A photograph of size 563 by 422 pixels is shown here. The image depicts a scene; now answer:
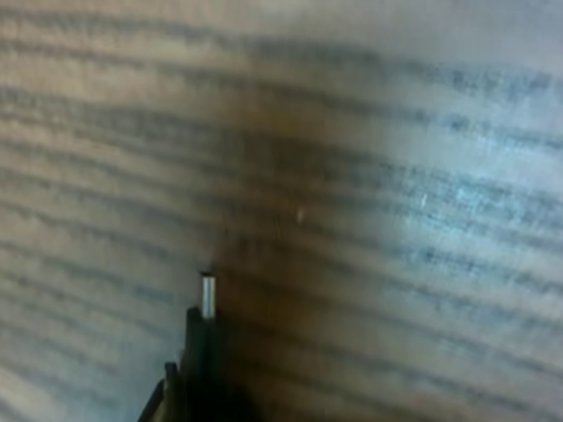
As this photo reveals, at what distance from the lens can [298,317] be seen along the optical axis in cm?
9.8

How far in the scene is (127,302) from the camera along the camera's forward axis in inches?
3.91

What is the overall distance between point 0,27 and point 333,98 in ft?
0.224

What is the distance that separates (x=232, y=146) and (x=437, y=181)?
0.122ft

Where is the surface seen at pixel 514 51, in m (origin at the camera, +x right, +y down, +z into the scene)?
(0.040, -0.027, 0.095)

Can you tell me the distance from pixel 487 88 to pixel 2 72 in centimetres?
9.2

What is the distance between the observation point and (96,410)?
100mm

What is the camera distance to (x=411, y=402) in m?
0.097

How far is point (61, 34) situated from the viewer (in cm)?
9.9

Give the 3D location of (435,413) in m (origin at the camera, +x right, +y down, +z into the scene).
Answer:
(0.028, 0.037, 0.097)

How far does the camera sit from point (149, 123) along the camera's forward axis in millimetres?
98

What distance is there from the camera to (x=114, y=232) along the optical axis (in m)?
0.099

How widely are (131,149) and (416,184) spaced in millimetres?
53

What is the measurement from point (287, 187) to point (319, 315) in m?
0.024

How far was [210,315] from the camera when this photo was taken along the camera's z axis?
0.096 meters

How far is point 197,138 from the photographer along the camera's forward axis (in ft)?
0.321

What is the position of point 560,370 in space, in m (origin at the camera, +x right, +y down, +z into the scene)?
(0.048, 0.028, 0.096)
